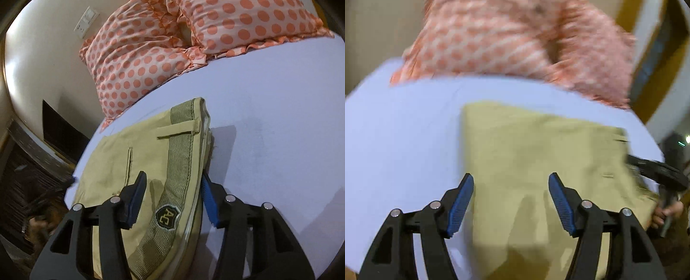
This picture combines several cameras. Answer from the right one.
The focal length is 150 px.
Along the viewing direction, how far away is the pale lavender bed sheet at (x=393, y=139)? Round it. about 16cm
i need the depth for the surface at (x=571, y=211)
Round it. about 7cm
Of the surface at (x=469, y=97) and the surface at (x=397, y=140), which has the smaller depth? the surface at (x=397, y=140)
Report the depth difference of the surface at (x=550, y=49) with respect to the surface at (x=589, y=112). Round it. about 10cm
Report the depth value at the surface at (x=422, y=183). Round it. about 14cm
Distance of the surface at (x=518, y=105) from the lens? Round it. about 30cm
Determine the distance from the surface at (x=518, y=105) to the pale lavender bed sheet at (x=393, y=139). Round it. about 24cm
